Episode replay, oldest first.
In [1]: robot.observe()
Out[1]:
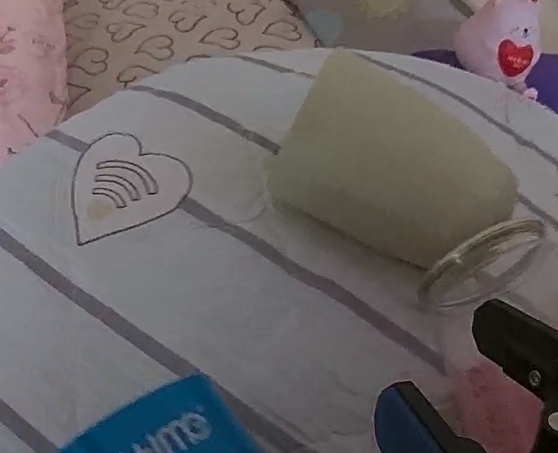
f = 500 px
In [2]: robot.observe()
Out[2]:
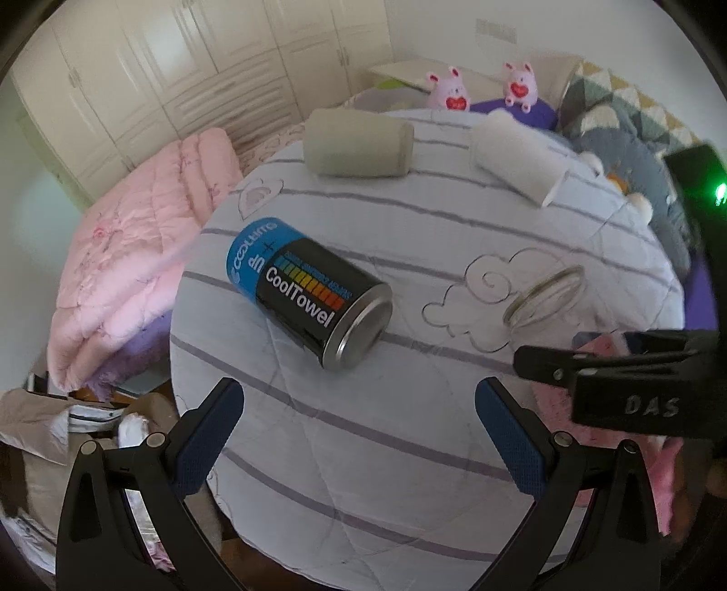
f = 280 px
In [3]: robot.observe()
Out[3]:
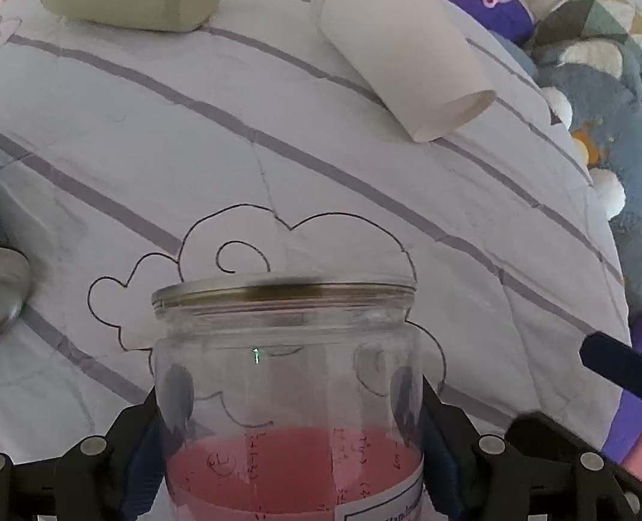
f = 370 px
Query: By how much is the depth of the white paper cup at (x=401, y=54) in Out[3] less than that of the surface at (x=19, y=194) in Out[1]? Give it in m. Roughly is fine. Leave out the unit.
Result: 0.07
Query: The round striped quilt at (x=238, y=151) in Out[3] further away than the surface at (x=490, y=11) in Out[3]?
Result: no
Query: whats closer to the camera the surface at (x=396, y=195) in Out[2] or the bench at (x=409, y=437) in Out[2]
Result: bench at (x=409, y=437) in Out[2]
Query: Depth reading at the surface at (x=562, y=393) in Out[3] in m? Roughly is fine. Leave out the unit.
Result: 0.16
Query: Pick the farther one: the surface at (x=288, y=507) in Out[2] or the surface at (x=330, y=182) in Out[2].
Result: surface at (x=330, y=182) in Out[2]
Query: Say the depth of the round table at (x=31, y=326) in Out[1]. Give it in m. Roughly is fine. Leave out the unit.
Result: 0.18
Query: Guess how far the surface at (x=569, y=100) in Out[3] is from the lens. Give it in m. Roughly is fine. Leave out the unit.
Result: 0.52
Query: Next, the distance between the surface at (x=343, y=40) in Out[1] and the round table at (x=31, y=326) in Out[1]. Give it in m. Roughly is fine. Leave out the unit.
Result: 0.95
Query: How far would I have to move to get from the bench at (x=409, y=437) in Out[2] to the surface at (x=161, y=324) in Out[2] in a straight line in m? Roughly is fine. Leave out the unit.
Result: 0.82
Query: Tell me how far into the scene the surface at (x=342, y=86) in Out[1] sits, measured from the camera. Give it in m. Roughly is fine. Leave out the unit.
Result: 0.19
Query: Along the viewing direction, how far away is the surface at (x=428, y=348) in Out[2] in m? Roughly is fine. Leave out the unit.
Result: 0.18
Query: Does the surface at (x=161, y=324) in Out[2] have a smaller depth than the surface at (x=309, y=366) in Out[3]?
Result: no
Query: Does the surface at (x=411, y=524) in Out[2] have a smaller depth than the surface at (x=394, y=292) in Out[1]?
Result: yes
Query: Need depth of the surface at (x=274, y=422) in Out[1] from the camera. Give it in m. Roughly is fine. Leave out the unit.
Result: 0.18
